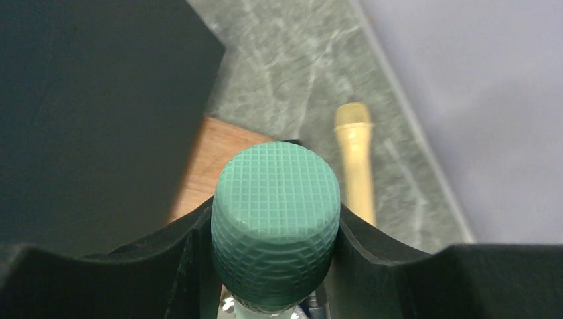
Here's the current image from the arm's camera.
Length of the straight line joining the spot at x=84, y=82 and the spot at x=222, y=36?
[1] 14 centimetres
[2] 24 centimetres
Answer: 2
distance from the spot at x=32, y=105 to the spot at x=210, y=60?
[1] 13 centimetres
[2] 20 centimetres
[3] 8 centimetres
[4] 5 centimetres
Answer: 2
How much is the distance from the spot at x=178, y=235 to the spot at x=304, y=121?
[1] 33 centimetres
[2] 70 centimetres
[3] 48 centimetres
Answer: 1
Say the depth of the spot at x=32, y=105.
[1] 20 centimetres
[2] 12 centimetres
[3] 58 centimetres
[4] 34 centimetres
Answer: 1
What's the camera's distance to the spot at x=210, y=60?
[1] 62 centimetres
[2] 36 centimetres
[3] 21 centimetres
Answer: 2
